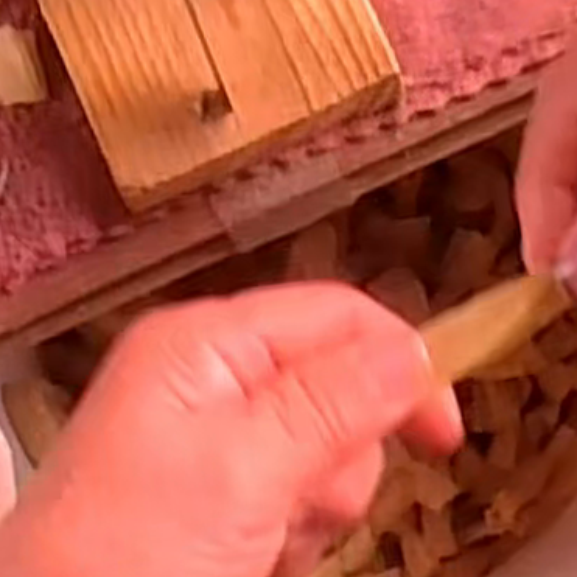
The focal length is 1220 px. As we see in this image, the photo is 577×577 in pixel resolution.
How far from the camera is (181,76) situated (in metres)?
0.368

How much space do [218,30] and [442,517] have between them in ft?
0.831

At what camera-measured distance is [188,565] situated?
0.239 m

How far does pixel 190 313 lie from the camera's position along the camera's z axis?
26.9cm

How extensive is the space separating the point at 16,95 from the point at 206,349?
0.155m

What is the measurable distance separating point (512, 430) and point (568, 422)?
1.46 inches

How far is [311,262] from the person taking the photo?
54.1 cm

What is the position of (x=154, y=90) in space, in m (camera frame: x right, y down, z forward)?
(-0.039, -0.058, 0.368)

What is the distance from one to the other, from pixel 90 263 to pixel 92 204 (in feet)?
0.060

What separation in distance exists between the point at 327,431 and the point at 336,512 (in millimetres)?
25

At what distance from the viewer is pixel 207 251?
15.29 inches

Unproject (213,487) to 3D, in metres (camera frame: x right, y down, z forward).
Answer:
(-0.015, 0.040, 0.242)

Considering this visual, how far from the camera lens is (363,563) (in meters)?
0.535

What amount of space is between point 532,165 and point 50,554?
5.02 inches

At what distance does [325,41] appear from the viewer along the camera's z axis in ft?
1.201

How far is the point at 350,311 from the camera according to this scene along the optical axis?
27.5cm

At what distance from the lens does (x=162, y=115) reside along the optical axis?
0.367 metres

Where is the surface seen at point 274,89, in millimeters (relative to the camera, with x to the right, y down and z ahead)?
(-4, -58, 365)
